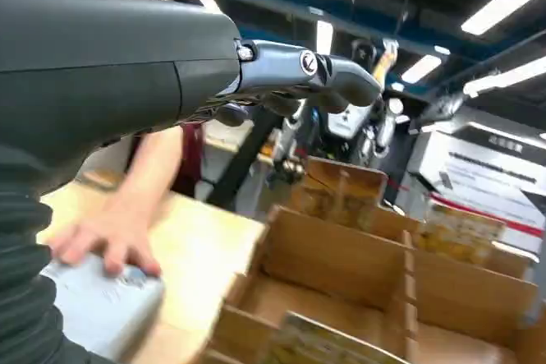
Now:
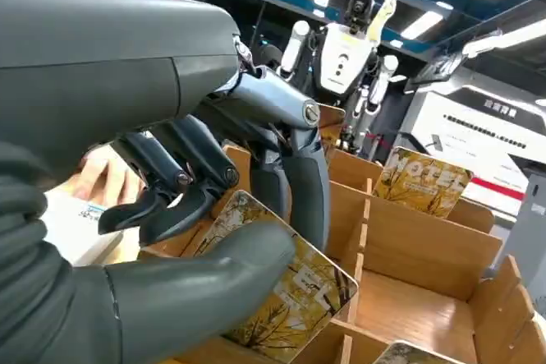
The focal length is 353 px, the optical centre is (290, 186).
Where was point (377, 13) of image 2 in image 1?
[379, 60]
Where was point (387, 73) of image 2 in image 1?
[392, 116]
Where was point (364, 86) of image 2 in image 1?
[370, 128]
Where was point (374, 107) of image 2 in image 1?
[382, 149]
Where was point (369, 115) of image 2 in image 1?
[377, 157]
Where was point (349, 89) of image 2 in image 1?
[356, 133]
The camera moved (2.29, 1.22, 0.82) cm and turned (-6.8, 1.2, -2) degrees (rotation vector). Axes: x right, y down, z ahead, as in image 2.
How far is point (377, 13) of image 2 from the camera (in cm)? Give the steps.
In image 1: (379, 60)
Lens distortion: small
Without the rotation = (379, 60) rotated by (6.8, -1.2, 2) degrees = (381, 15)
Disparity in x = 381 − 377 = 4 px, too small to triangulate
Estimated depth ≈ 182.9 cm
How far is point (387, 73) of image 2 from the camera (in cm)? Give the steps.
In image 1: (392, 116)
Lens distortion: small
Without the rotation = (392, 116) rotated by (6.8, -1.2, 2) degrees = (390, 75)
Disparity in x = 390 − 387 = 3 px, too small to triangulate
Estimated depth ≈ 187.8 cm
